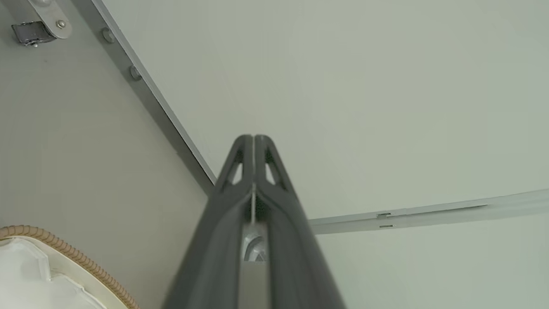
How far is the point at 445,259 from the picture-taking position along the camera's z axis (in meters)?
0.978

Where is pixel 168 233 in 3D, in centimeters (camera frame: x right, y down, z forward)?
(-25.7, 19.0, 75.1)

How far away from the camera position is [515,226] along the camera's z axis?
847 millimetres

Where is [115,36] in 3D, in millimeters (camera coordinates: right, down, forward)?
(-326, -244, 593)

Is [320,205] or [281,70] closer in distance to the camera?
[281,70]

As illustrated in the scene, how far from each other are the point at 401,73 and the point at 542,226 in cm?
60.0

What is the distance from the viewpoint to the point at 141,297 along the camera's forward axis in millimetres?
637

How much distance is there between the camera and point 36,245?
328 mm

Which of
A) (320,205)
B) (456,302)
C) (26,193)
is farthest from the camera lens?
(456,302)

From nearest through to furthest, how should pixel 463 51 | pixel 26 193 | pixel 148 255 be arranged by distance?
1. pixel 26 193
2. pixel 463 51
3. pixel 148 255

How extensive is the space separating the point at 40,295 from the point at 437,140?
754mm

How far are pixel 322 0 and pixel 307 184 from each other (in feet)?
1.510

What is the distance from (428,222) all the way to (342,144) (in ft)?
1.186

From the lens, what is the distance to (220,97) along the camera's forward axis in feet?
2.202

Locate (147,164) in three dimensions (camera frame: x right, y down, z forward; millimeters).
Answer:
(-300, 24, 717)

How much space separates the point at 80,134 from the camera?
552mm

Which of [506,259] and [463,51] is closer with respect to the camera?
[463,51]

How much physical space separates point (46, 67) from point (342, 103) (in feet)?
1.870

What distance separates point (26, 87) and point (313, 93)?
52.4 centimetres

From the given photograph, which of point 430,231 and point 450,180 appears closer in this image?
point 450,180

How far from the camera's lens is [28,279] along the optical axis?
0.360 meters

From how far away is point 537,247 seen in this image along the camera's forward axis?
894 millimetres

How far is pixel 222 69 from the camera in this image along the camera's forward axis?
2.047 feet
